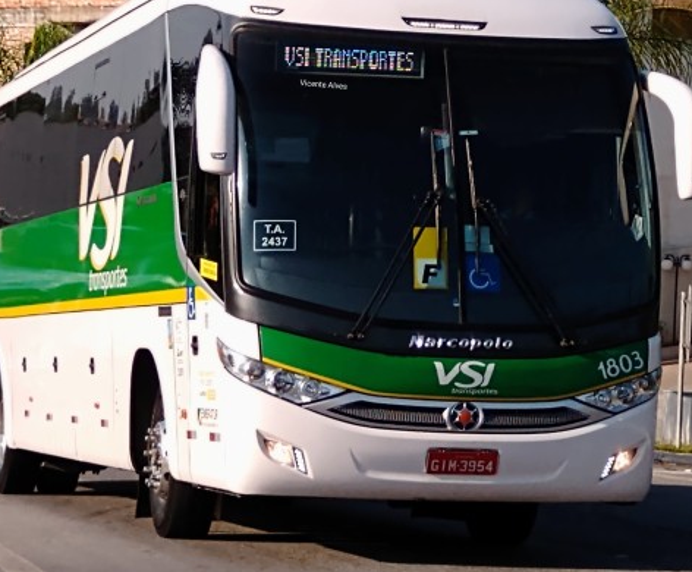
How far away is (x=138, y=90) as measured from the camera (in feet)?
48.6

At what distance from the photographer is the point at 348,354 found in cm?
1186

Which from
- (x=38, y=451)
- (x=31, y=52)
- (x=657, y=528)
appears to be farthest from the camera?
(x=31, y=52)

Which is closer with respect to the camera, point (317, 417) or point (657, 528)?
point (317, 417)

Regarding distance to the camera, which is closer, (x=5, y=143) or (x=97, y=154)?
(x=97, y=154)

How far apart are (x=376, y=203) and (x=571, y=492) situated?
2.08 meters

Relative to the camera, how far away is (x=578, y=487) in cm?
1220

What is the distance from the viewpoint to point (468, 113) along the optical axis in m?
12.5

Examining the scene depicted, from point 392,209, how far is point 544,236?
94 centimetres

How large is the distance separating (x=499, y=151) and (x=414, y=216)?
710mm

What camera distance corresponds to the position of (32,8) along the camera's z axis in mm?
66312

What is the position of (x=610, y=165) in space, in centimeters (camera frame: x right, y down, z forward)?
(164, -75, 1263)

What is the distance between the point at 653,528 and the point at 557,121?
398 cm

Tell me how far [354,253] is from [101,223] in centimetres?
411

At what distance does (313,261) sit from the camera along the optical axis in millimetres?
12013

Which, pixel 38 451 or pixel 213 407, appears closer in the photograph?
pixel 213 407

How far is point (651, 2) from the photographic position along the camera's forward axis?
34.8 metres

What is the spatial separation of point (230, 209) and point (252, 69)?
0.89 meters

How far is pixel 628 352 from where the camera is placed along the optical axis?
40.5 ft

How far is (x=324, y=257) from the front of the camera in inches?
473

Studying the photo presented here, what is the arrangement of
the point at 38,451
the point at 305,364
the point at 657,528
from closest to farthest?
the point at 305,364 → the point at 657,528 → the point at 38,451

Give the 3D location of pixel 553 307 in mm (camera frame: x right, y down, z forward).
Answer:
(1235, 127, 12156)

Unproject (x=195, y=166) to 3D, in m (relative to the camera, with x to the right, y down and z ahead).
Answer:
(-0.95, -0.75, 12.81)
